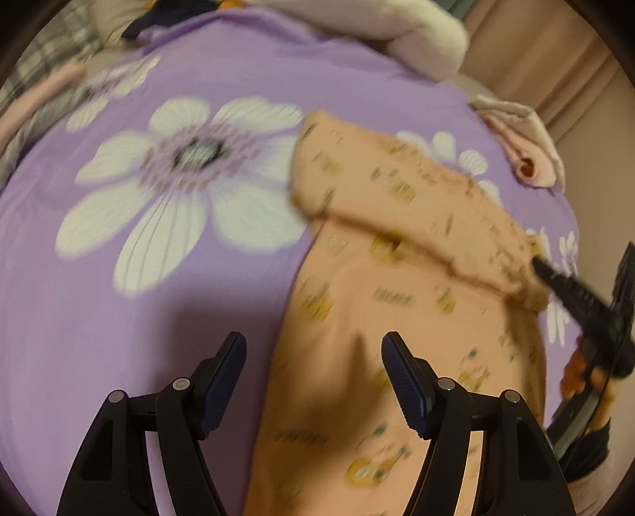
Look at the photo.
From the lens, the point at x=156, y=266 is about 13.3 cm away.
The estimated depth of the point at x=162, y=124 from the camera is 19.2 cm.
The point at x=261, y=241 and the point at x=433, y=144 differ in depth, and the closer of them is the point at x=261, y=241.
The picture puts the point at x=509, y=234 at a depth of 29.8 cm.
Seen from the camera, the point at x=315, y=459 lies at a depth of 10.4 cm.
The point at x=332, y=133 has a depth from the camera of 23.7 cm.
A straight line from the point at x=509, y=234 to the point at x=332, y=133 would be 30.6 cm long.
